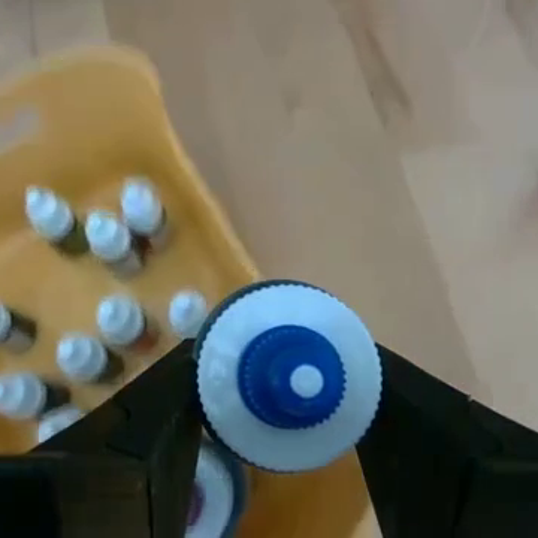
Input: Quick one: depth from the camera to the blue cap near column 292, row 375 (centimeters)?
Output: Approx. 7 cm.
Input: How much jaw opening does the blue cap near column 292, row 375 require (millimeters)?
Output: Approx. 15 mm.
